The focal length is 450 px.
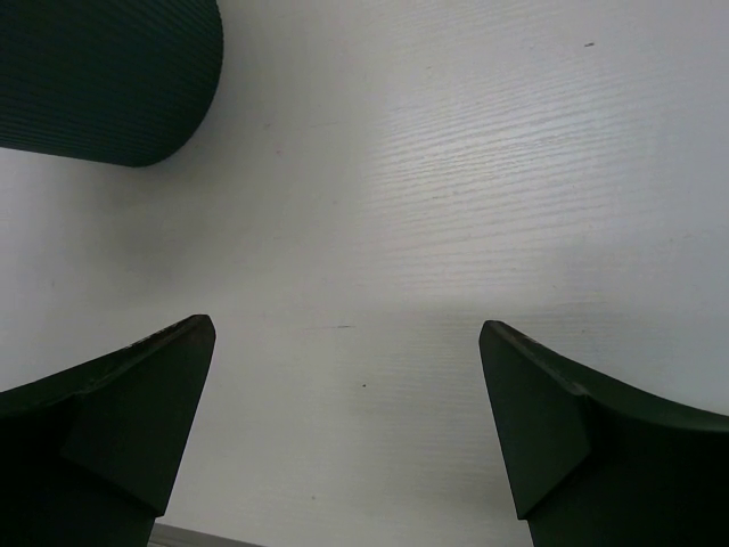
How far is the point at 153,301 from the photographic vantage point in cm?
35.7

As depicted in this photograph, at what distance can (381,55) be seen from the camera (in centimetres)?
27.4

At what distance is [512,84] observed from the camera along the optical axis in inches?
9.55

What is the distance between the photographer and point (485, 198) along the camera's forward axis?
0.249 m

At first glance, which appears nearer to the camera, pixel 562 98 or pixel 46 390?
pixel 46 390

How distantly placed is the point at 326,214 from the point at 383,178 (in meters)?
0.045

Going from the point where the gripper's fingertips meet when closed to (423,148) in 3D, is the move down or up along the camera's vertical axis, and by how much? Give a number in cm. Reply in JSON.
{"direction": "up", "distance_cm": 9.4}

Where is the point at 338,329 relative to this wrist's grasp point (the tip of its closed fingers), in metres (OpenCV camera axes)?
(-0.010, 0.015, 0.139)

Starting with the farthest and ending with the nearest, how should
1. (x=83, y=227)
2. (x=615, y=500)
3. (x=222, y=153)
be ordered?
(x=83, y=227) → (x=222, y=153) → (x=615, y=500)

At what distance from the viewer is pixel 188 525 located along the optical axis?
34.5 centimetres

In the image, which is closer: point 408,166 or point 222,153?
point 408,166

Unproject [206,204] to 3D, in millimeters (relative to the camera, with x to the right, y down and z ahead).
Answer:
(-118, -57, 332)

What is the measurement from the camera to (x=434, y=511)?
0.865 ft

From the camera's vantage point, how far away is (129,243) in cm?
36.8

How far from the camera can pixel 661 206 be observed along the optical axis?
8.46 inches

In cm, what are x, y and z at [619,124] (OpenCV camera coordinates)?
(12.8, -7.8, 22.2)

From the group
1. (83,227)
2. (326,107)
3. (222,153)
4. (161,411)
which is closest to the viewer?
(161,411)

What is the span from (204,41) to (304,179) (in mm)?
120

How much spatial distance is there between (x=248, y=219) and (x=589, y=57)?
22.9 centimetres

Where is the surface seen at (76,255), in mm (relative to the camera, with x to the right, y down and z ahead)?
(-258, -22, 396)

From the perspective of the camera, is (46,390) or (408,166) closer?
(46,390)

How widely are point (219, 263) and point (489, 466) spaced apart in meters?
0.226

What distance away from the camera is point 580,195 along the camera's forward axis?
0.229 meters

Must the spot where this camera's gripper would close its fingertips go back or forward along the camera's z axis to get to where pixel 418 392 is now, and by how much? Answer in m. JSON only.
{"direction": "forward", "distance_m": 0.117}

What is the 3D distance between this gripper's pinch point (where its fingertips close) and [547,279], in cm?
13.6

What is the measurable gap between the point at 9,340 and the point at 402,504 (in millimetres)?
423

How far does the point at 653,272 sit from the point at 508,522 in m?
0.154
